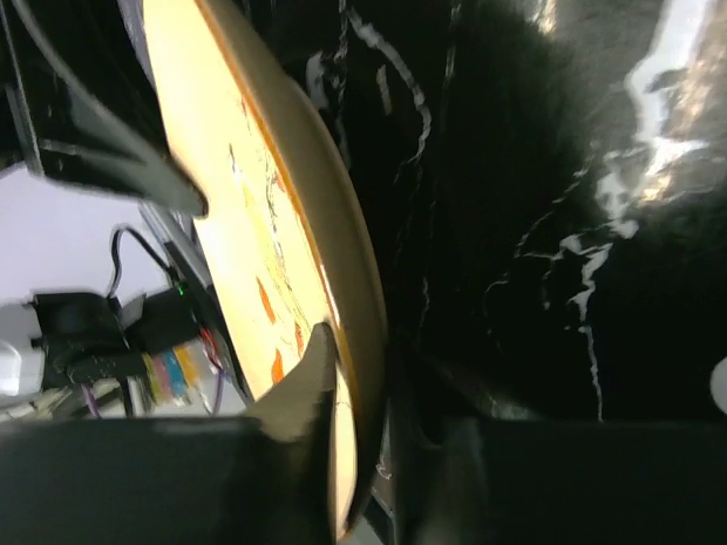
> How far is the spot at pixel 153,140 from where the picture was taken? Report lengths in cm. No need to be exact.
~23 centimeters
> the depth at the spot at pixel 297,50? Report lengths in cm. No need to be exact.
~15 centimeters
> Roughly how much farther back than the spot at pixel 659,147 is the spot at pixel 245,208? Report lengths in cm. No need to be exact.
~13 centimeters
> Is it the spot at pixel 644,56 or the spot at pixel 357,113 that's farther from the camera?
the spot at pixel 357,113
> Tell me how far into the scene the spot at pixel 38,261 sits, measured from the camera. Report lengths in cm. No need to be exact.
~66 centimeters
> Measure the spot at pixel 297,50 to the spot at pixel 245,208, straight line. Report lengths in cm. No need to be exact.
~7 centimeters
> distance the spot at pixel 644,56 and the spot at pixel 357,113
Report lengths in cm. No need to be exact.
~8 centimeters
